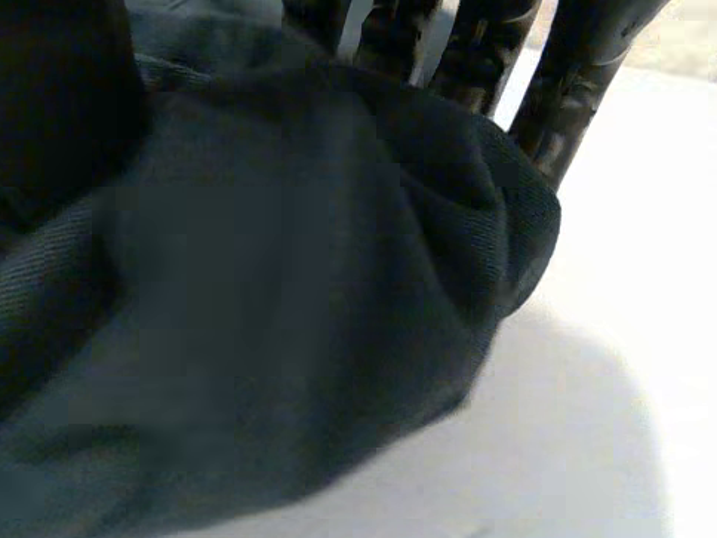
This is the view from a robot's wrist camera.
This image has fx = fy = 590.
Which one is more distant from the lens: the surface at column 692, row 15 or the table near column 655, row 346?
It's the surface at column 692, row 15.
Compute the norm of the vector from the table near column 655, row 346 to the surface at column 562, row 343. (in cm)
Roughly 2.7 cm.
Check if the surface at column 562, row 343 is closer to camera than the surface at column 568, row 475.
no
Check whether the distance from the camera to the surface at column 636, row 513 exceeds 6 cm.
yes
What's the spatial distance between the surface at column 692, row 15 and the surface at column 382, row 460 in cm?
Approximately 55.7 cm.
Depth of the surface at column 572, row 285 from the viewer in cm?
It's about 18.8 cm away.
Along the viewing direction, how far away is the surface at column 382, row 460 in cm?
It's roughly 12.0 cm from the lens.
